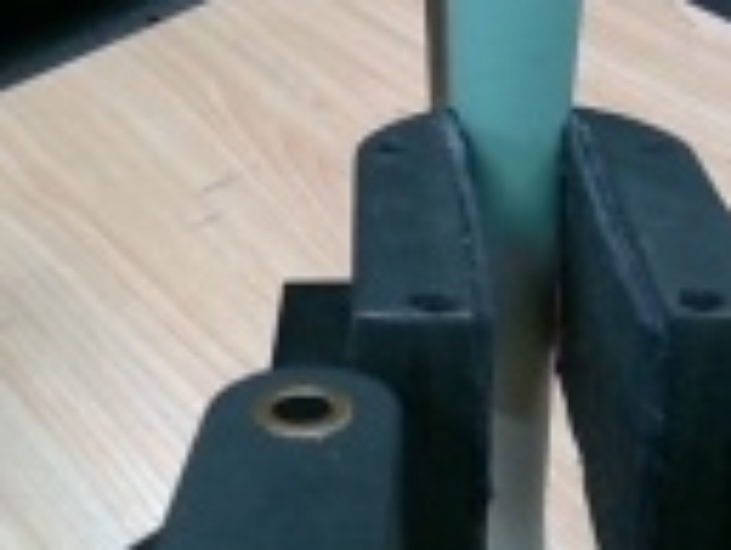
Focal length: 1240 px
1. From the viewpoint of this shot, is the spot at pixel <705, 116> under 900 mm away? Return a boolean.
true
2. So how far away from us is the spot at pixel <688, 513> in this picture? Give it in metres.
~0.080 m
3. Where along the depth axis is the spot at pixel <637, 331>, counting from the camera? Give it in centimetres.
~7.9 cm
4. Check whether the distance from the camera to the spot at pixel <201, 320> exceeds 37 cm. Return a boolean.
true
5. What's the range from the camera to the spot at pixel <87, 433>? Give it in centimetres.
~48.1 cm
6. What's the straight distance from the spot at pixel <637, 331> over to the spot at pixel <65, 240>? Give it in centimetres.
~50.9 cm
